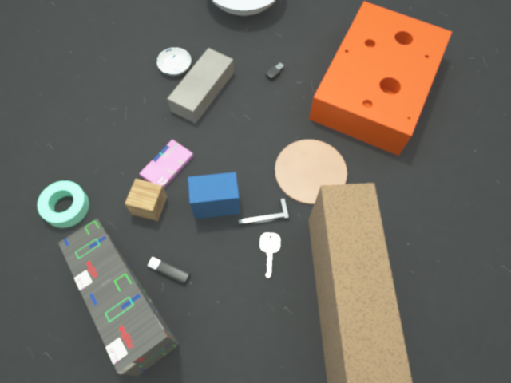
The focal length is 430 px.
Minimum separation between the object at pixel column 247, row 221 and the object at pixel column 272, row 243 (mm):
15
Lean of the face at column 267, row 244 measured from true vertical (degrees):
90
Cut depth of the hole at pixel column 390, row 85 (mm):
24
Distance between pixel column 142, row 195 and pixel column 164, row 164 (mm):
66
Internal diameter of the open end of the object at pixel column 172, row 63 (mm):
48
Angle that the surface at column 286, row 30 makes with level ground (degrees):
0
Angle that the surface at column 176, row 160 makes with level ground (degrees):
0
